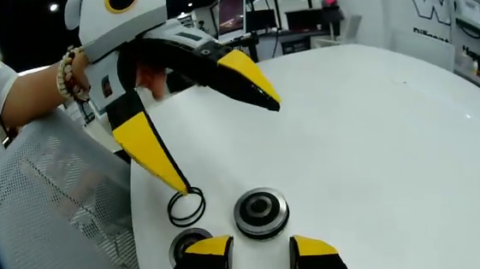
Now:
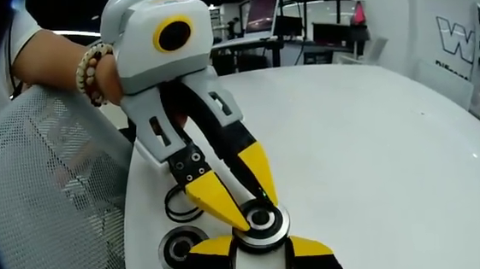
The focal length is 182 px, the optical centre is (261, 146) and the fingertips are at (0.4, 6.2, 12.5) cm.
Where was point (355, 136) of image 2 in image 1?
[339, 116]
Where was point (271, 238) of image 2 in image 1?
[270, 223]
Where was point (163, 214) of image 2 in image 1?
[168, 223]
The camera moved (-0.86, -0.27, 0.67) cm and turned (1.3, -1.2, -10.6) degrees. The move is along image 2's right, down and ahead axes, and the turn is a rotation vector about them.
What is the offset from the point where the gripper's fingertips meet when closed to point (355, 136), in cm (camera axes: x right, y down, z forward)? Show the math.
In image 1: (339, 116)
Lens distortion: small
Corrected for the turn = (339, 116) rotated by (-1.3, 1.2, 10.6) degrees = (347, 135)
Disparity in x = 347 - 355 = -8 px, too small to triangulate
Depth: about 23.3 cm
Right of the camera: about 13.3 cm
Down from the camera: about -1.5 cm
Offset = (right, down, depth) - fingertips = (13.3, -1.5, 23.3) - (0.4, 6.2, 12.5) = (12.9, -7.7, 10.8) cm
Is that point where the fingertips would close? no
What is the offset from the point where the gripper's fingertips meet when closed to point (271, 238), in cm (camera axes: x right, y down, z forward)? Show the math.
In image 1: (270, 223)
Lens distortion: too large to triangulate
Depth: about 10.8 cm
Right of the camera: about 0.6 cm
Down from the camera: about 6.0 cm
Offset = (right, down, depth) - fingertips = (0.6, 6.0, 10.8) - (0.4, 6.2, 12.5) = (0.2, -0.2, -1.7) cm
Is that point where the fingertips would close? yes
